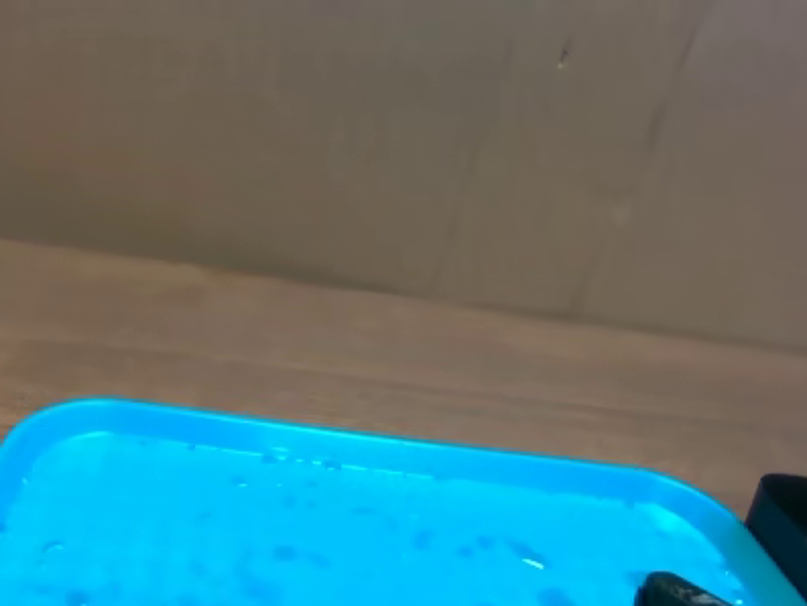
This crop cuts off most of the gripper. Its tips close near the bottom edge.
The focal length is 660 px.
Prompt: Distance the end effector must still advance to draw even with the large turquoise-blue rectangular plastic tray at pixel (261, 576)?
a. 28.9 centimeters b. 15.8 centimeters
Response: b

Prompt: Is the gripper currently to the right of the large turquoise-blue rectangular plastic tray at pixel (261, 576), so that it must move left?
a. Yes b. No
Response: a

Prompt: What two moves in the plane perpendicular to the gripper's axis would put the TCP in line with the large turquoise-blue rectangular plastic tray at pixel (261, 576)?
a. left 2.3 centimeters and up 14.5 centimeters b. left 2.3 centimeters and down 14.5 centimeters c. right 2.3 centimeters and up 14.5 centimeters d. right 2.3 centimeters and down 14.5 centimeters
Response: b

